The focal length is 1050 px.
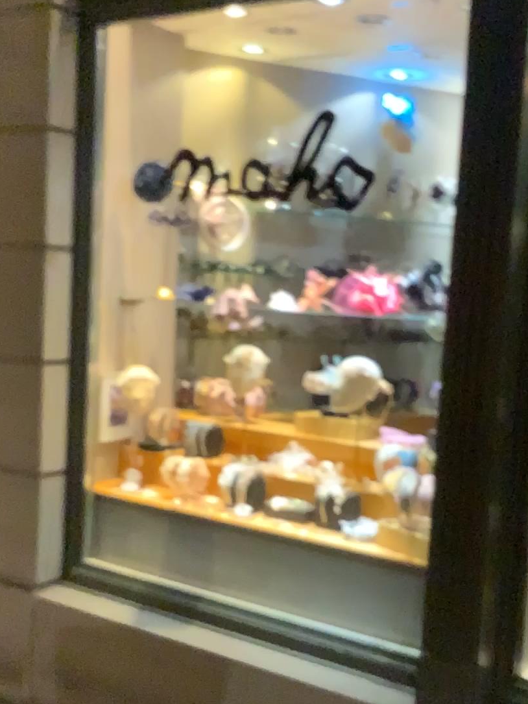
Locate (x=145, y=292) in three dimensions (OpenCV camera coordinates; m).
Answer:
(-0.54, -0.27, 4.83)

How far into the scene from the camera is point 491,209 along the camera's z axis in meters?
3.24

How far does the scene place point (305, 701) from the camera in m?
3.58

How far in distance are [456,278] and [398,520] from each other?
42.8 inches

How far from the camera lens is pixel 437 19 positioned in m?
4.20

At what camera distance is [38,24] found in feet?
14.1

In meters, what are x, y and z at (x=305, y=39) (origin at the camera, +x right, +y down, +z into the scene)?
(0.17, -1.30, 4.42)

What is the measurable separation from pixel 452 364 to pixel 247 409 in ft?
5.26

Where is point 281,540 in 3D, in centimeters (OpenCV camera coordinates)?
(7, 74, 407)

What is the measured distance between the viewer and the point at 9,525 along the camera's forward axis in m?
4.50

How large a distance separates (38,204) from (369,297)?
1.41 m

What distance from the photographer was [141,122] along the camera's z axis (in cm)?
470

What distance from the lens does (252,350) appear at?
481cm

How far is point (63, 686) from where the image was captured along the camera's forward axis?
4.30 metres

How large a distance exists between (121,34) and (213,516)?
6.97 feet

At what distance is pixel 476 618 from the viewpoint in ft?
11.0
